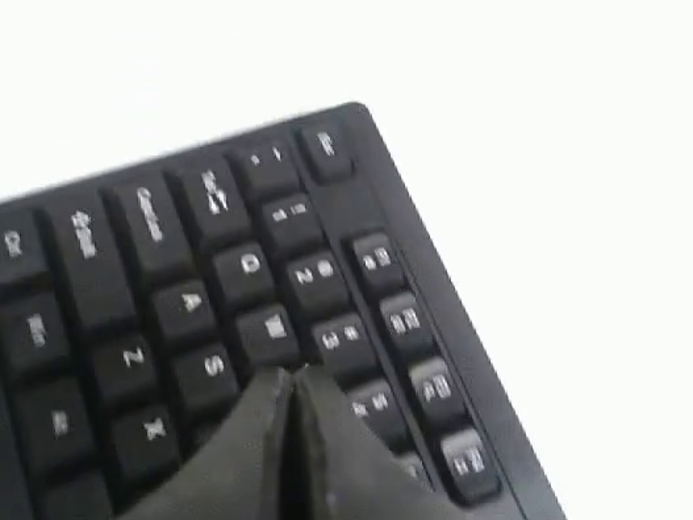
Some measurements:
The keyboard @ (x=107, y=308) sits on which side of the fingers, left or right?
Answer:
Left.
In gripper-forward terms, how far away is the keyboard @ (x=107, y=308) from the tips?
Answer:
Approx. 5.9 cm.
